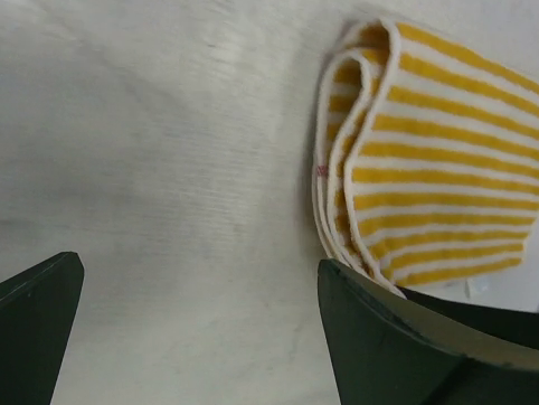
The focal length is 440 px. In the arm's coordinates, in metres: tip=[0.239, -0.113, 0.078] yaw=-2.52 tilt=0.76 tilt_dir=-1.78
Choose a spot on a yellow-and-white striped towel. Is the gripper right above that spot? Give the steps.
Yellow-and-white striped towel: pixel (438, 166)
Where the gripper would land: (120, 205)
Gap right in the image ≈ 0.229 m
Gap up in the image ≈ -0.015 m, ignoring height (the point only appears above the landing spot because of the viewpoint)
Image right, in the arm's axes = (cos(yaw), sin(yaw)) = (cos(-2.52), sin(-2.52)) = (-0.813, -0.582)
Image up, in the arm's axes = (-sin(yaw), cos(yaw)) = (0.582, -0.813)
Move = gap right * image right + gap up * image up = 0.229 * (-0.813, -0.582) + (-0.015) * (0.582, -0.813) = (-0.195, -0.121) m
Target = tip + move = (0.239, -0.113) + (-0.195, -0.121) = (0.044, -0.234) m
Length of the move = sqrt((-0.195)^2 + (-0.121)^2) = 0.229 m
Lined up (within 0.02 m)? 0.229 >= 0.02, so no
